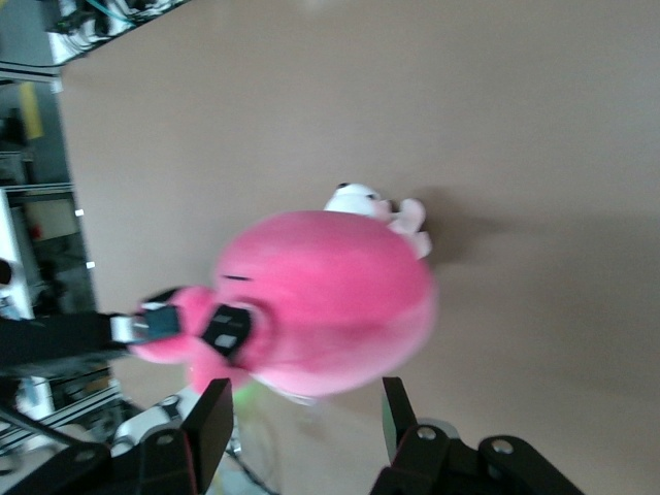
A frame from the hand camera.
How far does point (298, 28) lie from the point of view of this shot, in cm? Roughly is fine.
70 centimetres
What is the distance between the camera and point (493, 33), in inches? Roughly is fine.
20 inches
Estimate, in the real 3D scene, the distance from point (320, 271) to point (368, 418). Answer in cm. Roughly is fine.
61 centimetres
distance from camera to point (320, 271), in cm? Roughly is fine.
28 centimetres
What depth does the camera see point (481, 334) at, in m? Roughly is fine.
0.61 metres
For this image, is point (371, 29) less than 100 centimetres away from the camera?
yes
